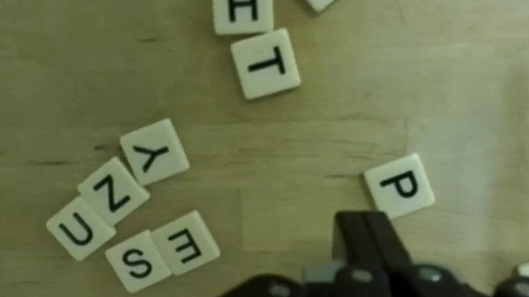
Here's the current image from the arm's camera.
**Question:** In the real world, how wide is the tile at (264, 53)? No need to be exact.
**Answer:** Roughly 19 millimetres

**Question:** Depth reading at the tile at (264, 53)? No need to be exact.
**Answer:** Roughly 186 millimetres

